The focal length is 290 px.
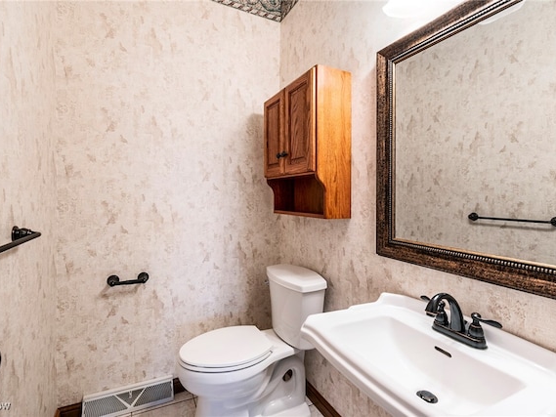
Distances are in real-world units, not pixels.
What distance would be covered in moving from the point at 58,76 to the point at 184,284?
1.34 m

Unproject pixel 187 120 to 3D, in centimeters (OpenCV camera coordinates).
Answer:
(-57, -55, 178)

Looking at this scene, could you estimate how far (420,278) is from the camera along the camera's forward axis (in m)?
1.11

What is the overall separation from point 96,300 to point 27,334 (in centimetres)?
58

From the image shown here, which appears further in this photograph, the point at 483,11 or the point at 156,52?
the point at 156,52

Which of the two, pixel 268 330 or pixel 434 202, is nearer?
pixel 434 202

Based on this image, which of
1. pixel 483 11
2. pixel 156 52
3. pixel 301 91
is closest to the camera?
pixel 483 11

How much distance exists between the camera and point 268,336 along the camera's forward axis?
166 cm

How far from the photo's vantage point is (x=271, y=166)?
5.70 feet

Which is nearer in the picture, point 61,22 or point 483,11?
point 483,11

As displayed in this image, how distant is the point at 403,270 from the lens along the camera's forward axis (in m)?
1.18

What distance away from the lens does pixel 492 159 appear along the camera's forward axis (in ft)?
2.98

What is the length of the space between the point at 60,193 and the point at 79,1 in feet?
3.44

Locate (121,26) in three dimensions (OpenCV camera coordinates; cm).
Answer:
(-90, -104, 161)

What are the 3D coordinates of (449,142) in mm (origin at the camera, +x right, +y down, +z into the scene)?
(604, -234, 1027)

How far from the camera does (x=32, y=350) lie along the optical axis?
3.49 feet

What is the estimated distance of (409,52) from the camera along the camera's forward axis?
111cm

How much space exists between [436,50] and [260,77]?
4.07 ft

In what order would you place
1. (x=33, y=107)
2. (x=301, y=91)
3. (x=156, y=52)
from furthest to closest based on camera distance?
(x=156, y=52)
(x=301, y=91)
(x=33, y=107)

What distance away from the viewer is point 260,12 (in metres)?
1.99

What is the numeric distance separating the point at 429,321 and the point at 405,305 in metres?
0.12

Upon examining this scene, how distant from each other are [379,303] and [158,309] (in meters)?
1.28

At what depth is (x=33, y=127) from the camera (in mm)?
1100
